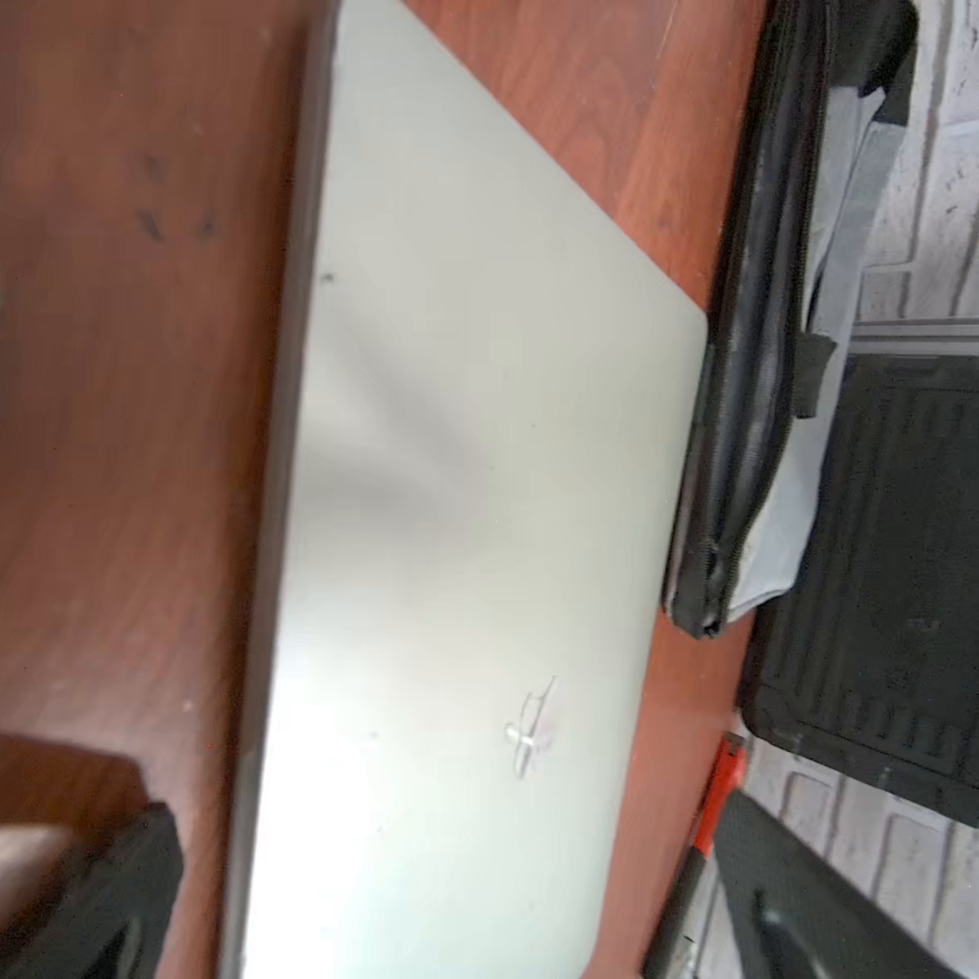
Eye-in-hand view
Operator: Quick check: fingertips to the silver laptop at (x=493, y=344), along the approach axis, how far in metres? Tell me briefly.
Robot: Around 0.076 meters forward.
Operator: The silver laptop at (x=493, y=344): lateral and vertical shift needed to align the TCP in metres? Tell me briefly.
Robot: That's 0.010 meters to the right and 0.058 meters up.
